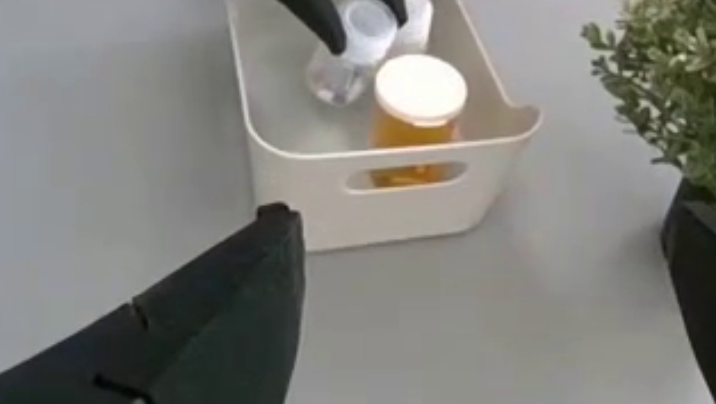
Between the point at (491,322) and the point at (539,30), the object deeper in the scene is the point at (539,30).
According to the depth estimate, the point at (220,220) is 38.1 cm from the camera.
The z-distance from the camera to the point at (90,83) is 42.7 cm.
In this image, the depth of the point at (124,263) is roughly 36.0 cm.
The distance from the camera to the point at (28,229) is 36.7 cm.
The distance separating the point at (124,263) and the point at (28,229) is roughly 4.9 cm.
